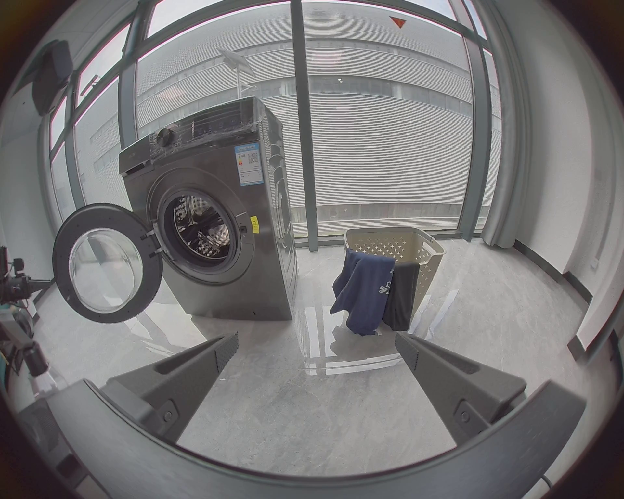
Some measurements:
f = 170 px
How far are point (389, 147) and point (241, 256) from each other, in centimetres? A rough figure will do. 122 cm
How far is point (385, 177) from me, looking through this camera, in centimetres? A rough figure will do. 117 cm
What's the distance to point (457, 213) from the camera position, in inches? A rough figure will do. 52 in
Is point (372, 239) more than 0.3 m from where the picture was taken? Yes
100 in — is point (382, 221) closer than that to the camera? Yes
